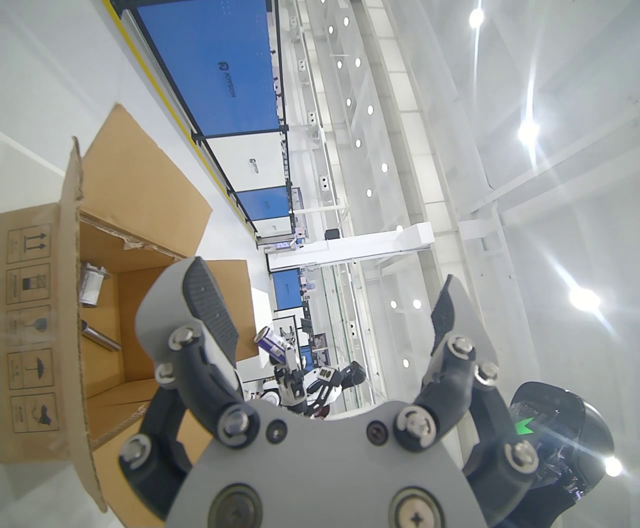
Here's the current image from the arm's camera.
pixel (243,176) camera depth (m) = 3.5
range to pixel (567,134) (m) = 3.0
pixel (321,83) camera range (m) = 7.6
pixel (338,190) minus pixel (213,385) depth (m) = 7.9
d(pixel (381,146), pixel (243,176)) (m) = 4.4
